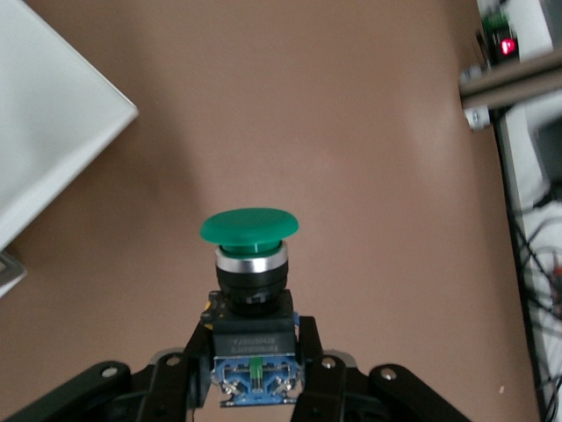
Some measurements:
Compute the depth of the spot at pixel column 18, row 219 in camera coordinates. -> Close to 29.2 cm.
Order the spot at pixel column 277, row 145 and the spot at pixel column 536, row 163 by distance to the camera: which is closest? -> The spot at pixel column 277, row 145 sits closer.
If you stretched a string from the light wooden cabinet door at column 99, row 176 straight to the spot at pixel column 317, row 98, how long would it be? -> I can't see the light wooden cabinet door here.
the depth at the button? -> Looks like 13.0 cm.
